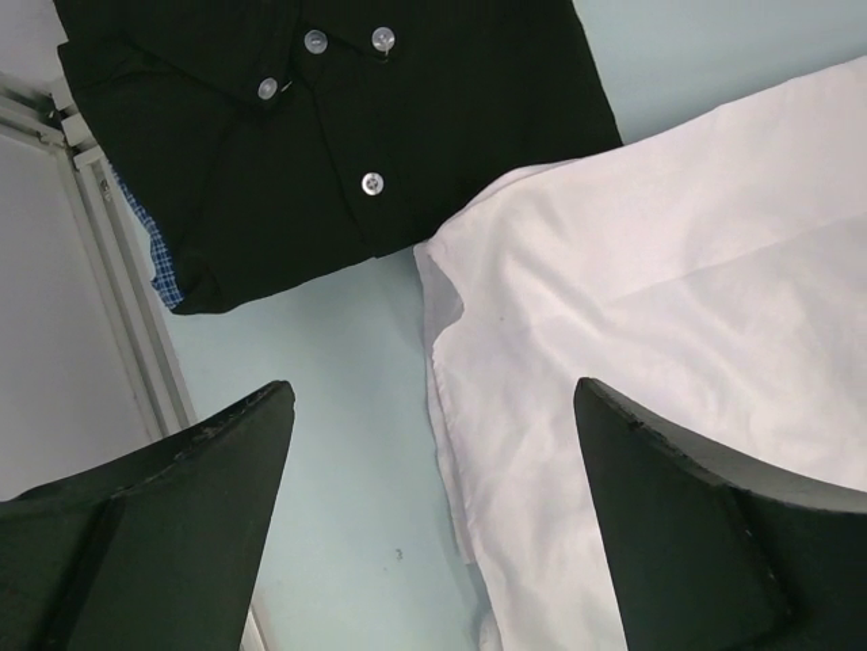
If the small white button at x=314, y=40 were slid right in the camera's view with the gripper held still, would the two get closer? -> Yes
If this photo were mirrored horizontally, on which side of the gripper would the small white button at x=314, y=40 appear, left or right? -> Right
